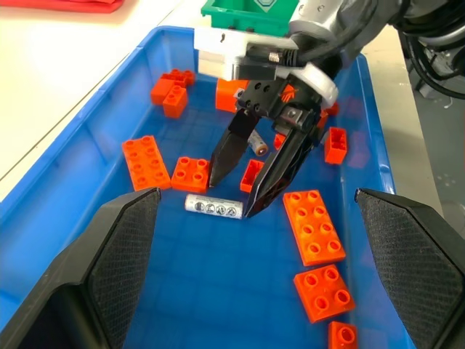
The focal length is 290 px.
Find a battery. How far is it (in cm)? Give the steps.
Location: (212, 206)
Endpoints: (185, 202), (242, 211)
Size in pixels = √((242 − 185)² + (211 − 202)²) = 58 px
Real size ≈ 4.4 cm
Depth = focal length × real size ÷ size in pixels = 290 × 4.4 ÷ 58 = 22.0 cm
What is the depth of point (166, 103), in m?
0.287
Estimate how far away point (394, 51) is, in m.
0.433
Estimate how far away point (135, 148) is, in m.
0.253
